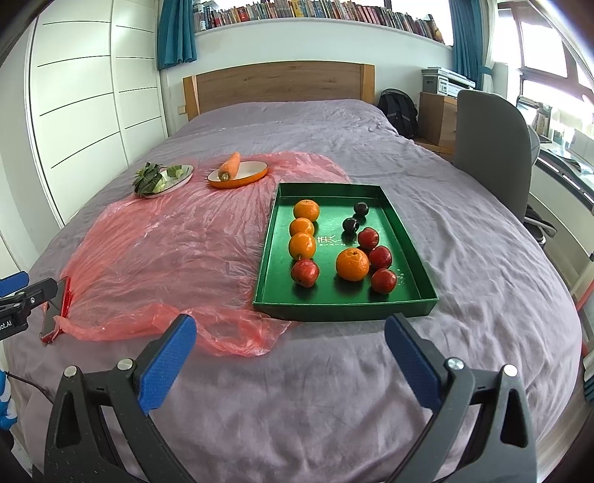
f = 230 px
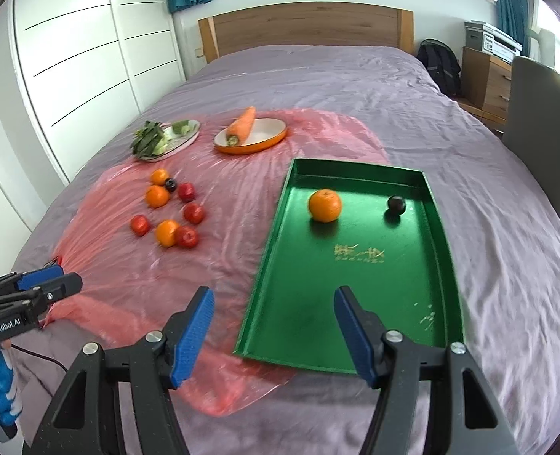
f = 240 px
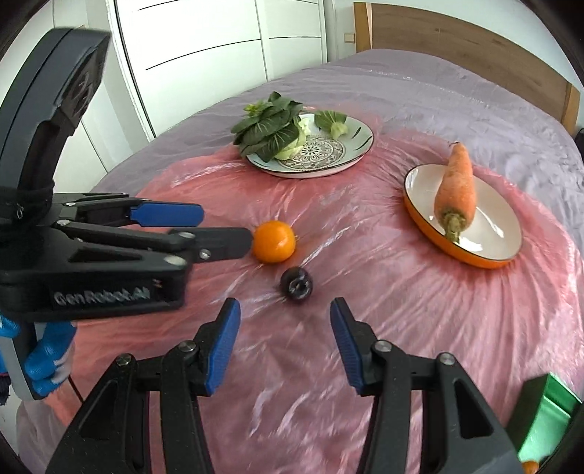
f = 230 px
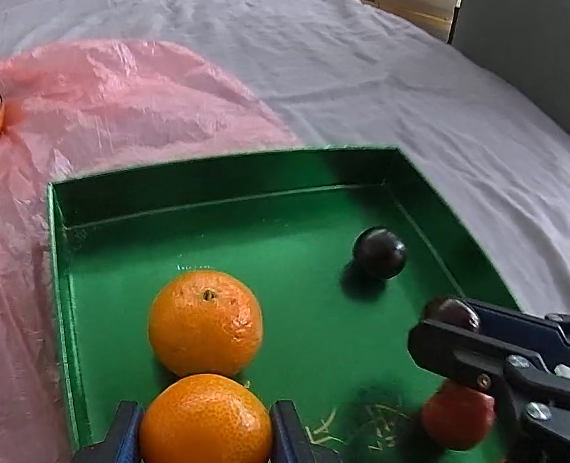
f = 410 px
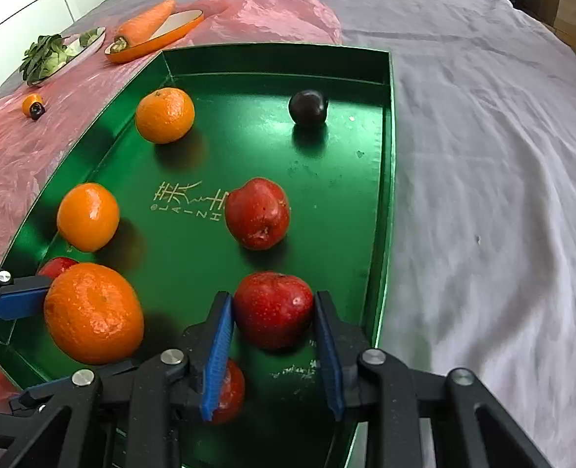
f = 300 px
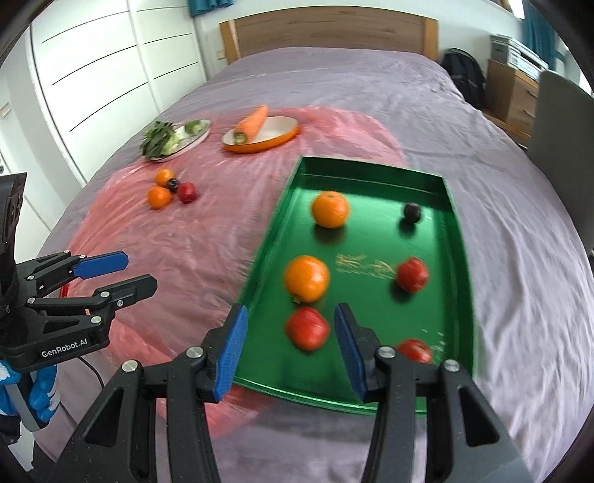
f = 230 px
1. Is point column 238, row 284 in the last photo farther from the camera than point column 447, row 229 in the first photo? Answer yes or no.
No.
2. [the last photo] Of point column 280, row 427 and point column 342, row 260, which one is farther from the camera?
point column 342, row 260
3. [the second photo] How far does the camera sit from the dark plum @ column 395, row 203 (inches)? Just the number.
11.7
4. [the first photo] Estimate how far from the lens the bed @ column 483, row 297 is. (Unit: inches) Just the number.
9.2
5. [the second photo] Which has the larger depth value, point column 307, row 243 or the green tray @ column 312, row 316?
point column 307, row 243
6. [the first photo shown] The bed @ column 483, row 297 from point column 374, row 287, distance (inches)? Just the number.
6.9
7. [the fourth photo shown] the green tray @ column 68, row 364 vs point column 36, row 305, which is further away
point column 36, row 305
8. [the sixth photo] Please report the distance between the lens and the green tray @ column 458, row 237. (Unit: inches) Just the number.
8.2
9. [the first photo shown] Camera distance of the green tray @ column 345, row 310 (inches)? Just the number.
9.4
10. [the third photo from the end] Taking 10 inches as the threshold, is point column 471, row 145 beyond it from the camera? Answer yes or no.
Yes.
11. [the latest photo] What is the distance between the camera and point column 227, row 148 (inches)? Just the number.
17.0
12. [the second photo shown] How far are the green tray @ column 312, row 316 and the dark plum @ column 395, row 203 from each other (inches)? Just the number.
7.5
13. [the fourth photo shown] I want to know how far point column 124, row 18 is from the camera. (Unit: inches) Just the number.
19.9
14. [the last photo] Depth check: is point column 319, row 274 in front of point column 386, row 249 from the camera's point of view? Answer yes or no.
Yes.
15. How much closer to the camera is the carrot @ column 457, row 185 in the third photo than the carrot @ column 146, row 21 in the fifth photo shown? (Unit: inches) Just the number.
6.6
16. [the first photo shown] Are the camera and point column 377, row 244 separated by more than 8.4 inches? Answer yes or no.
Yes.
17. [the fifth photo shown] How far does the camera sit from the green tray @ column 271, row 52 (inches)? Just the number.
8.9
